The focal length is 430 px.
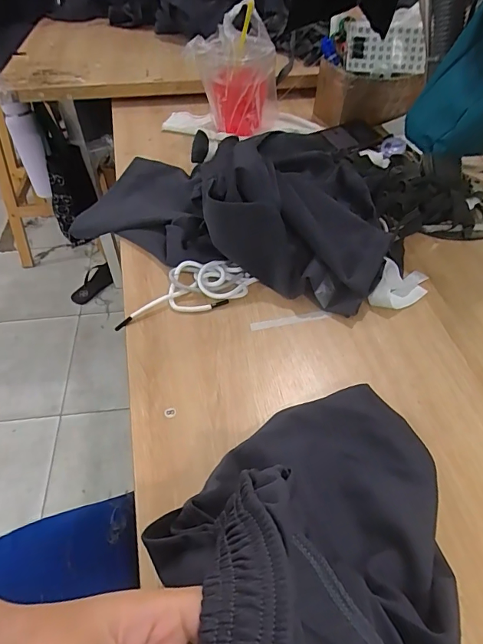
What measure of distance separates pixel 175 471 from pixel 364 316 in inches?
10.83

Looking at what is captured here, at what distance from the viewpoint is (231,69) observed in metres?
0.696

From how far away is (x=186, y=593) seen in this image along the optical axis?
0.207 metres

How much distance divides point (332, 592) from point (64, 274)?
163.7 cm

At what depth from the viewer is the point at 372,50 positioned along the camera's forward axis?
2.431 ft

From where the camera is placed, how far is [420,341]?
0.482 metres

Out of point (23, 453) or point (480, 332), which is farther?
point (23, 453)

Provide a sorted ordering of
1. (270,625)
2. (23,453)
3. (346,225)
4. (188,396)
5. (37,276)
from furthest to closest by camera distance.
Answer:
(37,276), (23,453), (346,225), (188,396), (270,625)

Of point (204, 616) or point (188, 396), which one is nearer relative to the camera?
point (204, 616)

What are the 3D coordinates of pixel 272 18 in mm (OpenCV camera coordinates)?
(71, -696, 985)

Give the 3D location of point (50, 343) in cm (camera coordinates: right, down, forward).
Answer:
(-65.6, 7.2, 147.4)

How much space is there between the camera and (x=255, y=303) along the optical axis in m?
0.527

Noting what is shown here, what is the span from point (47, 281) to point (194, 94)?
3.402 feet

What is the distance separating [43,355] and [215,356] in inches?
45.27

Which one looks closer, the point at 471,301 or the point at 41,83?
the point at 471,301

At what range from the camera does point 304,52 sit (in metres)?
0.927

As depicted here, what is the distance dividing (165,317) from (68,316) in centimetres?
116.9

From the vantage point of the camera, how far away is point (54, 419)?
127.9 centimetres

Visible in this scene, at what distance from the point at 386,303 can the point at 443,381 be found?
0.112m

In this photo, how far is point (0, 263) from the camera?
5.651ft

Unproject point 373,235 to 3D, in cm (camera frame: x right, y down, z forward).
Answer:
(16.1, -10.5, 52.4)

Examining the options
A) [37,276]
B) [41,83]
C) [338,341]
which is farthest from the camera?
[37,276]

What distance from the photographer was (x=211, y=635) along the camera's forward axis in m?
0.190
